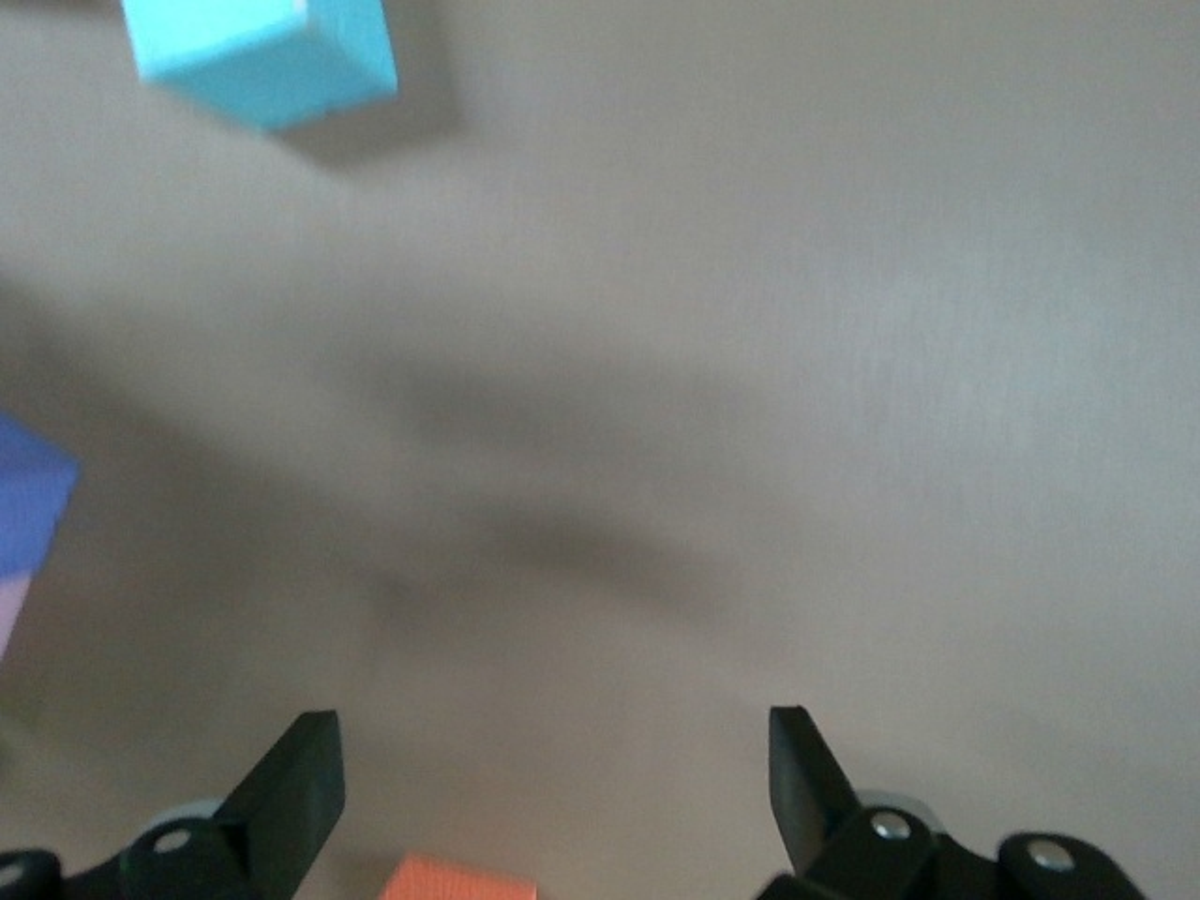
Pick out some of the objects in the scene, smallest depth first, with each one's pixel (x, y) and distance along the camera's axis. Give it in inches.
1. blue block: [259, 64], 9.4 in
2. blue block: [36, 479], 11.9 in

